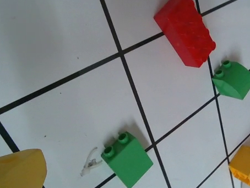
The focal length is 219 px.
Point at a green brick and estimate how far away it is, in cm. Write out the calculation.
Position in the image: (233, 80)
Opposite edges: (216, 69), (248, 91)
Apparent size = sqrt((248 - 216)**2 + (91 - 69)**2) = 39 px
Physical size ~ 4.5 cm
Depth = focal length * physical size / apparent size = 219 * 4.5 / 39 = 25.3 cm
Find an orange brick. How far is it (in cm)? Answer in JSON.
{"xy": [245, 166], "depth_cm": 29.6}
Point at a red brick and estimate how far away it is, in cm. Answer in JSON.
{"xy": [184, 30], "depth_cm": 19.1}
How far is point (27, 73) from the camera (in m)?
0.146
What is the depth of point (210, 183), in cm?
29.1
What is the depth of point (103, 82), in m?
0.179
